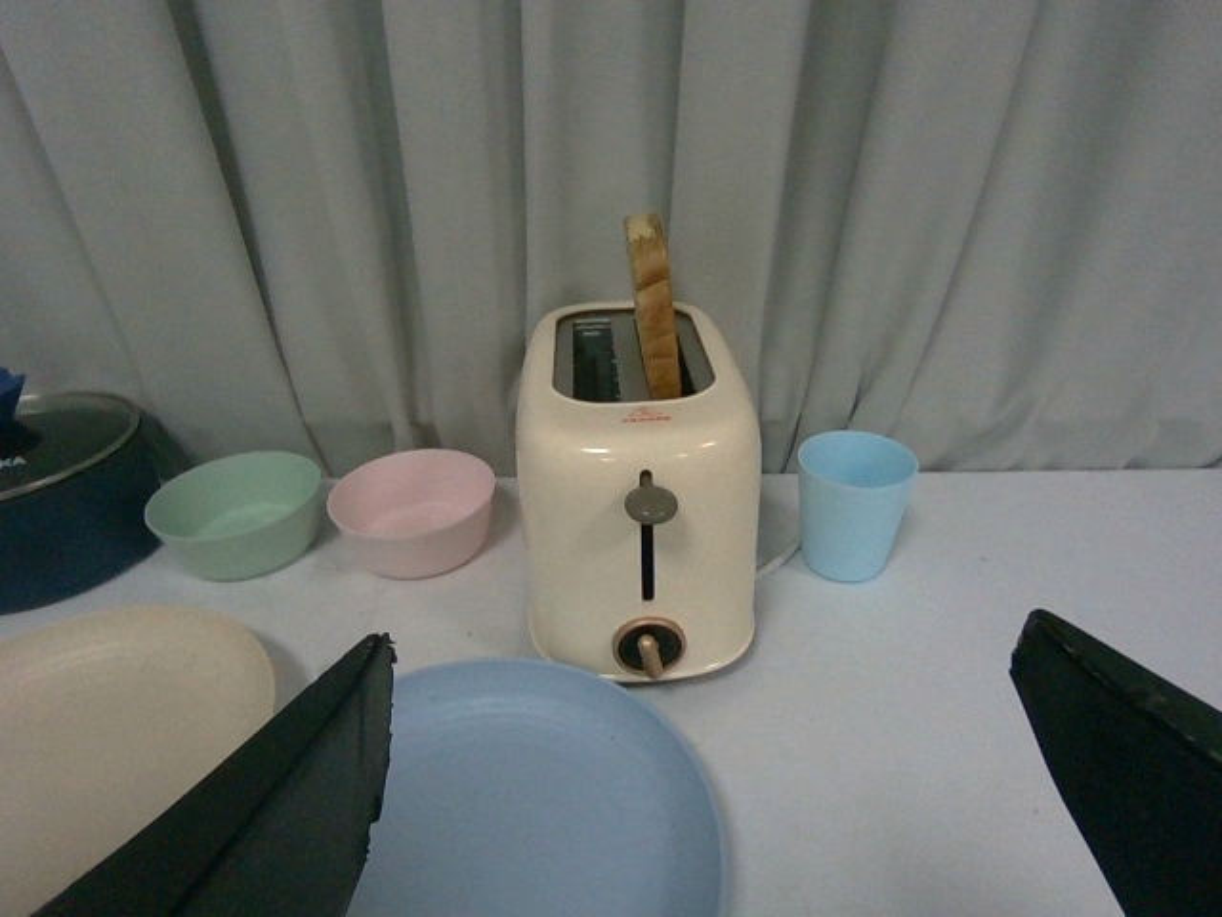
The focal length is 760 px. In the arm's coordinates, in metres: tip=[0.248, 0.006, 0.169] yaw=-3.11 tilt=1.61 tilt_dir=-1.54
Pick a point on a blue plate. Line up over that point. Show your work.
Blue plate: pixel (545, 797)
Where the gripper would land: below the image
Offset right in the image ≈ -0.048 m
Offset up in the image ≈ 0.175 m
Image right, in the arm's axes = (cos(yaw), sin(yaw)) = (cos(-3.11), sin(-3.11)) = (-1.000, -0.032)
Image up, in the arm's axes = (-sin(yaw), cos(yaw)) = (0.032, -1.000)
Move = offset right · image right + offset up · image up = -0.048 · (-1.000, -0.032) + 0.175 · (0.032, -1.000) = (0.054, -0.173) m
Goal = tip + move = (0.248, 0.006) + (0.054, -0.173) = (0.302, -0.167) m
Distance to move = √(0.054² + (-0.173)²) = 0.181 m
Lined up before moving (within 0.02 m)? 0.181 ≥ 0.02, so no
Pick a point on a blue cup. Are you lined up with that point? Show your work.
Blue cup: pixel (860, 530)
Where the gripper would land: below the image
Offset right in the image ≈ 0.143 m
Offset up in the image ≈ 0.330 m
Image right, in the arm's axes = (cos(yaw), sin(yaw)) = (cos(-3.11), sin(-3.11)) = (-1.000, -0.032)
Image up, in the arm's axes = (-sin(yaw), cos(yaw)) = (0.032, -1.000)
Move = offset right · image right + offset up · image up = 0.143 · (-1.000, -0.032) + 0.330 · (0.032, -1.000) = (-0.132, -0.335) m
Goal = tip + move = (0.248, 0.006) + (-0.132, -0.335) = (0.116, -0.329) m
Distance to move = √((-0.132)² + (-0.335)²) = 0.360 m
Lined up (within 0.02 m)? 0.360 ≥ 0.02, so no
